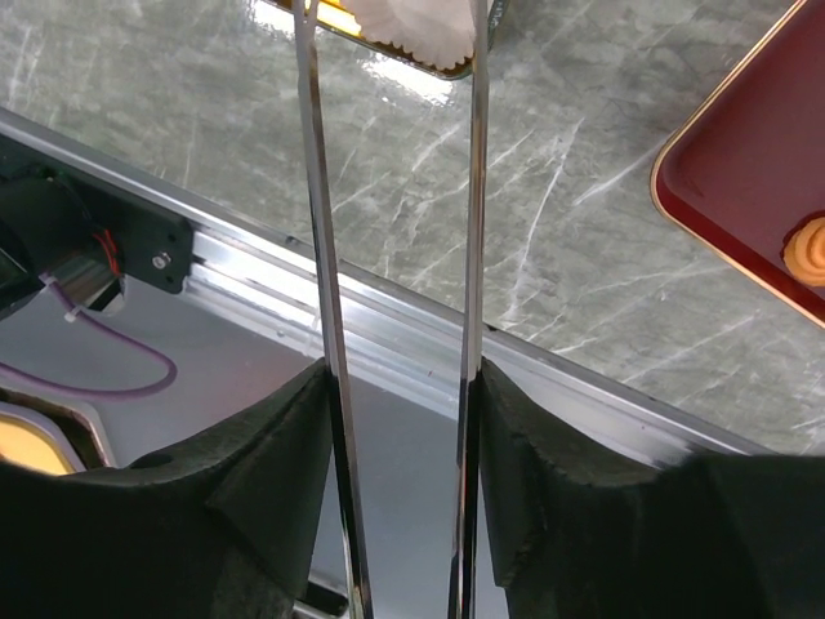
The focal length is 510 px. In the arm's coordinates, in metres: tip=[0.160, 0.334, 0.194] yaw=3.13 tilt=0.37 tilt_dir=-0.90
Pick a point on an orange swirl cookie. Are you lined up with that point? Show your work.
Orange swirl cookie: at (803, 254)
Going straight down, the gripper lands at: (491, 170)
Gap right in the picture ≈ 0.171 m
Gap up in the picture ≈ -0.030 m
Picture right, in the arm's axes = (cos(yaw), sin(yaw)) = (cos(3.13), sin(3.13)) = (-1.000, 0.012)
Picture up, in the arm's axes = (-sin(yaw), cos(yaw)) = (-0.012, -1.000)
Move = gap right × picture right + gap up × picture up = 0.171 × (-1.000, 0.012) + (-0.030) × (-0.012, -1.000) = (-0.171, 0.032) m
Target = tip + move = (0.160, 0.334) + (-0.171, 0.032) = (-0.011, 0.366) m
Length of the move = √((-0.171)² + 0.032²) = 0.174 m
Lined up (within 0.02 m)? 0.174 ≥ 0.02, so no
